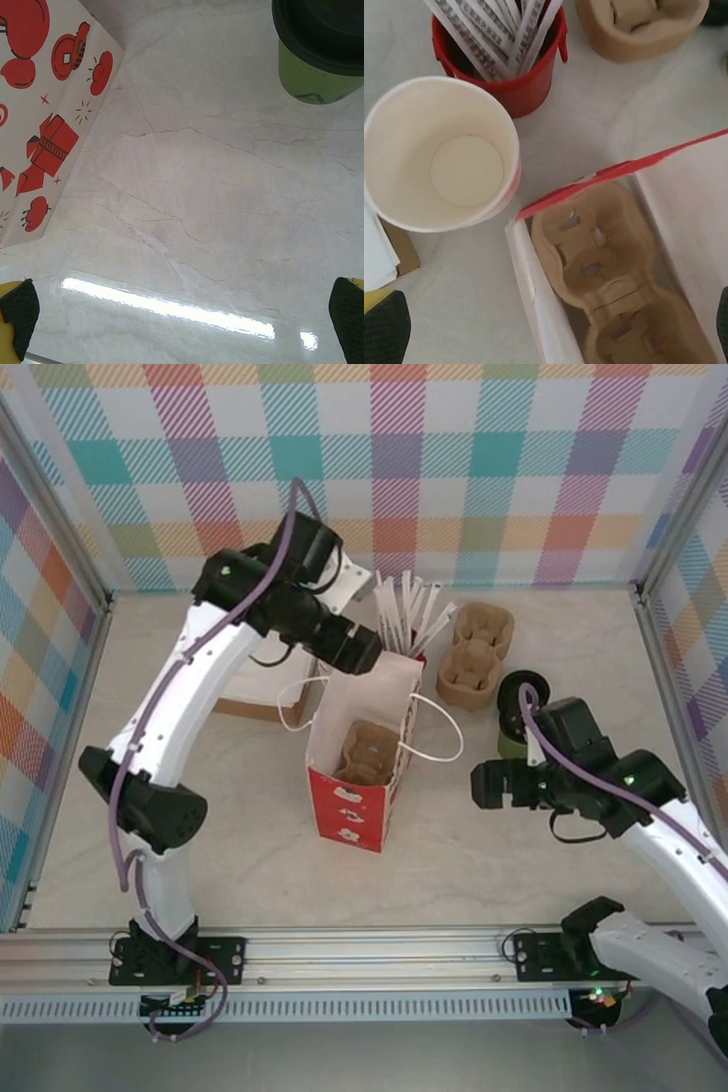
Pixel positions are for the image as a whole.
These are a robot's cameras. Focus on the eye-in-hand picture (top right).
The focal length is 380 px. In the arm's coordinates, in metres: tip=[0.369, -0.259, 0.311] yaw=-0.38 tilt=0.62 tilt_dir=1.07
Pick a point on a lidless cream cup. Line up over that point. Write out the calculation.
Lidless cream cup: pixel (440, 156)
Going straight down, the gripper lands at: (536, 246)
Offset right in the picture: about -0.080 m
Offset up in the picture: about 0.077 m
Picture right, in the arm's axes = (cos(yaw), sin(yaw)) = (cos(-0.38), sin(-0.38)) = (0.929, -0.371)
Picture up, in the arm's axes = (-sin(yaw), cos(yaw)) = (0.371, 0.929)
Move = offset right * picture right + offset up * picture up = -0.080 * (0.929, -0.371) + 0.077 * (0.371, 0.929) = (-0.046, 0.101) m
New position = tip + move = (0.369, -0.259) + (-0.046, 0.101) = (0.323, -0.158) m
Length of the move = sqrt((-0.046)^2 + 0.101^2) = 0.111 m
Lined up to begin with (within 0.02 m)? 0.111 >= 0.02, so no
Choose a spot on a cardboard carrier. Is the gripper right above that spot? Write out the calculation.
Cardboard carrier: pixel (614, 303)
Going straight down, the gripper lands at: (536, 246)
Offset right in the picture: about 0.065 m
Offset up in the picture: about -0.044 m
Picture right, in the arm's axes = (cos(yaw), sin(yaw)) = (cos(-0.38), sin(-0.38)) = (0.929, -0.371)
Picture up, in the arm's axes = (-sin(yaw), cos(yaw)) = (0.371, 0.929)
Move = offset right * picture right + offset up * picture up = 0.065 * (0.929, -0.371) + (-0.044) * (0.371, 0.929) = (0.044, -0.065) m
New position = tip + move = (0.369, -0.259) + (0.044, -0.065) = (0.413, -0.324) m
Length of the move = sqrt(0.044^2 + (-0.065)^2) = 0.078 m
Lined up (within 0.02 m)? 0.078 >= 0.02, so no
